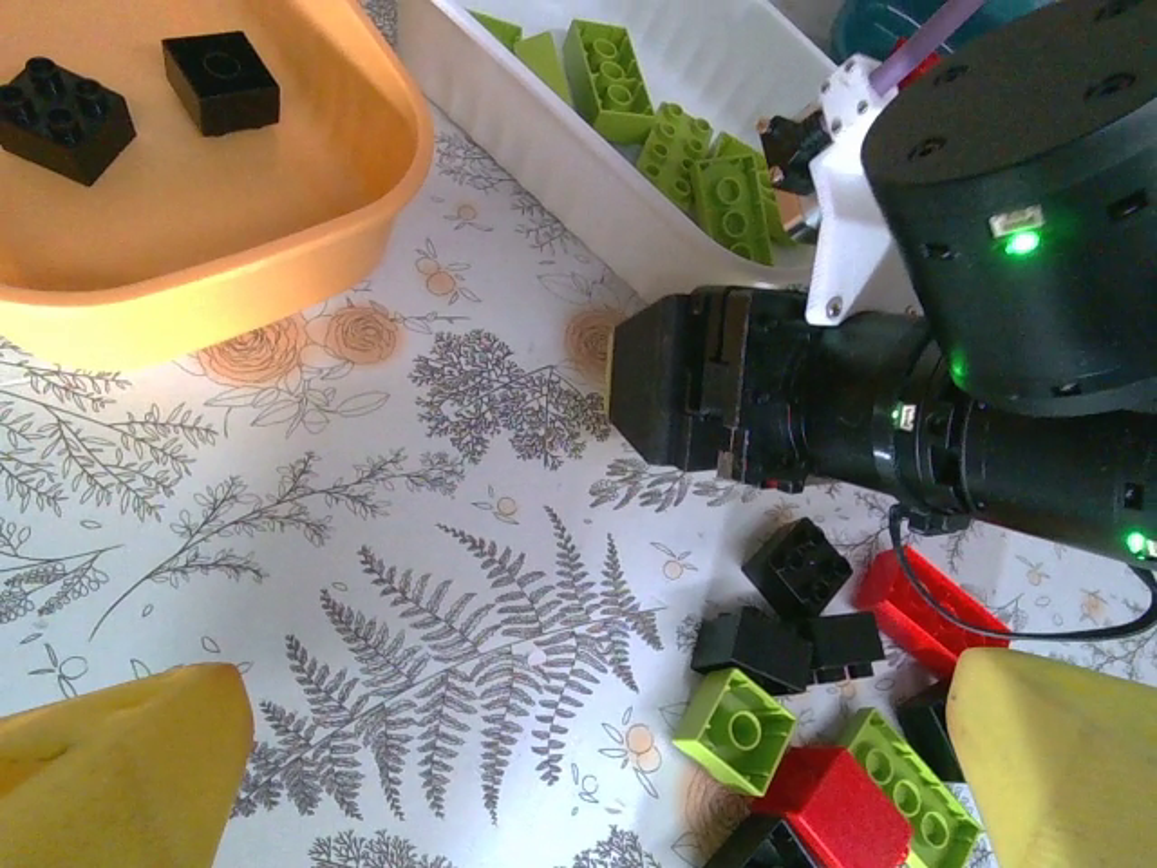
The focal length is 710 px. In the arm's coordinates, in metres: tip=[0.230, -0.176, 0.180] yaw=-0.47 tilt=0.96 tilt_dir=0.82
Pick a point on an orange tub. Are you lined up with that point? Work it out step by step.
Orange tub: pixel (203, 239)
Going straight down, the gripper lands at: (414, 745)
Offset right in the image: about -0.099 m
Offset up in the image: about 0.177 m
Image right, in the arm's axes = (cos(yaw), sin(yaw)) = (cos(-0.47), sin(-0.47)) = (0.892, -0.453)
Image up, in the arm's axes = (-sin(yaw), cos(yaw)) = (0.453, 0.892)
Move = offset right * image right + offset up * image up = -0.099 * (0.892, -0.453) + 0.177 * (0.453, 0.892) = (-0.008, 0.203) m
Goal = tip + move = (0.230, -0.176) + (-0.008, 0.203) = (0.222, 0.027) m
Length of the move = sqrt((-0.008)^2 + 0.203^2) = 0.203 m
Lined up (within 0.02 m)? 0.203 >= 0.02, so no
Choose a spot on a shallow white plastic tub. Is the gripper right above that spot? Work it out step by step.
Shallow white plastic tub: pixel (733, 62)
Going straight down, the gripper lands at: (414, 745)
Offset right in the image: about 0.132 m
Offset up in the image: about 0.341 m
Image right, in the arm's axes = (cos(yaw), sin(yaw)) = (cos(-0.47), sin(-0.47)) = (0.892, -0.453)
Image up, in the arm's axes = (-sin(yaw), cos(yaw)) = (0.453, 0.892)
Move = offset right * image right + offset up * image up = 0.132 * (0.892, -0.453) + 0.341 * (0.453, 0.892) = (0.272, 0.244) m
Goal = tip + move = (0.230, -0.176) + (0.272, 0.244) = (0.502, 0.068) m
Length of the move = sqrt(0.272^2 + 0.244^2) = 0.365 m
Lined up (within 0.02 m)? 0.365 >= 0.02, so no
